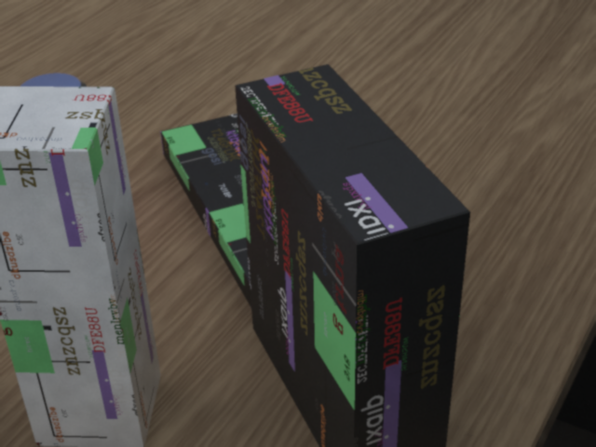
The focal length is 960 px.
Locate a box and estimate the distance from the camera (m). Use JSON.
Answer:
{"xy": [349, 263], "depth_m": 0.459}

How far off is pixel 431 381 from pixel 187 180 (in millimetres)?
340

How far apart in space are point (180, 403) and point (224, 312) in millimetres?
91

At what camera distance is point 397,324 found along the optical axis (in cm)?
48.7

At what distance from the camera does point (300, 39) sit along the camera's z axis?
41.08 inches

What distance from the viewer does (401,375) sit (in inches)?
20.15

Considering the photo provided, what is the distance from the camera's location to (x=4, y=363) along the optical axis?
66.5 centimetres

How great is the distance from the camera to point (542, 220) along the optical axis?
0.778 m

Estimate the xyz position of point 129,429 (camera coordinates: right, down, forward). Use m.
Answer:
(-0.103, 0.127, 0.591)

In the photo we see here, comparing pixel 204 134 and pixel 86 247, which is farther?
pixel 204 134

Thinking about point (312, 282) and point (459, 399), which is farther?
point (459, 399)

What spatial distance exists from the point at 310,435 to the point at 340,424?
69 millimetres

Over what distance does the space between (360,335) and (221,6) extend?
0.717 metres

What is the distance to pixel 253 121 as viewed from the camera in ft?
1.799

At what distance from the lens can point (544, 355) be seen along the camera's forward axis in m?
0.658

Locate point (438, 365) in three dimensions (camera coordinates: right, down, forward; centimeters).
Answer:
(7.6, 7.7, 51.9)

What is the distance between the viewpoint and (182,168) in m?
0.806

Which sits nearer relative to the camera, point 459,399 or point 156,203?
point 459,399
